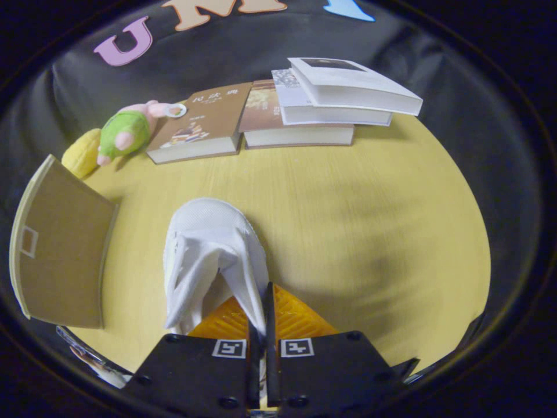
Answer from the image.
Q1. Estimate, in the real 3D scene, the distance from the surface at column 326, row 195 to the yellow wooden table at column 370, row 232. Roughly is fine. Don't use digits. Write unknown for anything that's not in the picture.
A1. seven centimetres

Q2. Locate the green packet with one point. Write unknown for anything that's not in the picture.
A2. unknown

